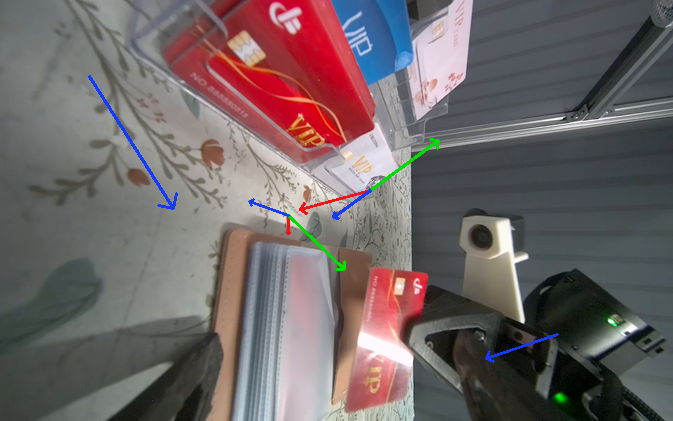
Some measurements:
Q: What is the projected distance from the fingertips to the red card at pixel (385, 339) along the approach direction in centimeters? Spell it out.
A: Four centimetres.
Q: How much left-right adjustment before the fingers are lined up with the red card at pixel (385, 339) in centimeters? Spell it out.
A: Three centimetres to the right.
